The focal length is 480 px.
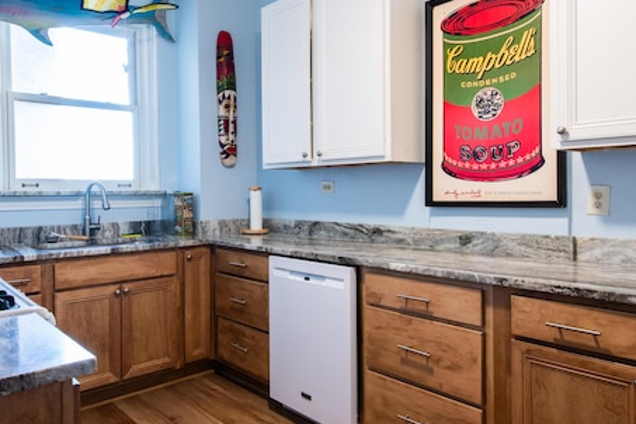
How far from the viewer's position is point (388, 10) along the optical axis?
237 cm

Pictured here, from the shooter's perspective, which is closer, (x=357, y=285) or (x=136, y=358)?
(x=357, y=285)

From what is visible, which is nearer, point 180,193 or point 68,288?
point 68,288

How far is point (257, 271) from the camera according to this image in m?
2.71

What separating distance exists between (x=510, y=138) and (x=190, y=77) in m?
2.16

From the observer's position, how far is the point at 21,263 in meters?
2.28

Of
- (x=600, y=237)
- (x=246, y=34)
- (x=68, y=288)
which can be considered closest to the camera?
(x=600, y=237)

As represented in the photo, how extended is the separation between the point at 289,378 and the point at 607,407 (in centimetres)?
140

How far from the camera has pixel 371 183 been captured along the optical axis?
9.39 feet

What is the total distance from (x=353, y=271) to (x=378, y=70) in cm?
100

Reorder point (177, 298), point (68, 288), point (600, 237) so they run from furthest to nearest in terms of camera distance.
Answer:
point (177, 298), point (68, 288), point (600, 237)

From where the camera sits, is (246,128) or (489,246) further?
(246,128)

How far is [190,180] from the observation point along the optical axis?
3.38m

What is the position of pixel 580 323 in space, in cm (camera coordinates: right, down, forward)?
(78, 33, 155)

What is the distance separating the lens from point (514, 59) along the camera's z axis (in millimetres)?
2222

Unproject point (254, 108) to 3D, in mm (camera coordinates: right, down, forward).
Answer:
(-476, -770, 3564)

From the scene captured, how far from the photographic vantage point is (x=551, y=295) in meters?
1.62

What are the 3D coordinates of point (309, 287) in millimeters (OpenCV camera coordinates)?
(-46, 360, 2351)

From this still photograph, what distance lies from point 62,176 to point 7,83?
634mm

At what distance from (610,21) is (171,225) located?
277 cm

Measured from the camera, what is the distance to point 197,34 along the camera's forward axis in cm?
325

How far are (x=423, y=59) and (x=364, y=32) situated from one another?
34cm

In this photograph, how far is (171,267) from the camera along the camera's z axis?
9.36ft
